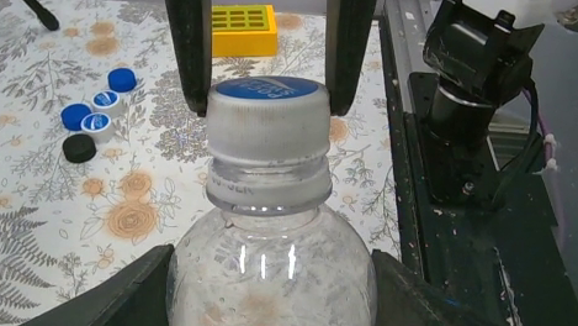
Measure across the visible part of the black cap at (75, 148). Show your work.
Physical size ≈ 2.9 cm
Endpoints: (63, 151), (94, 145)
Apparent size = √((94 − 63)² + (151 − 145)²) = 32 px
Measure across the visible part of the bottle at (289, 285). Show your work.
Physical size ≈ 5.5 cm
Endpoints: (169, 285), (374, 285)
Apparent size = 374 − 169 = 205 px
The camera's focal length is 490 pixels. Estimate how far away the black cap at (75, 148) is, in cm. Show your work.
Depth = focal length × physical size ÷ apparent size = 490 × 2.9 ÷ 32 = 44.4 cm
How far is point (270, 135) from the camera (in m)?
0.106
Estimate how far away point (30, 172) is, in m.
0.453
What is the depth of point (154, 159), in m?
0.469
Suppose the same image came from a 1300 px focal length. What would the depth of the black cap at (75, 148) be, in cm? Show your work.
Depth = focal length × physical size ÷ apparent size = 1300 × 2.9 ÷ 32 = 117.8 cm
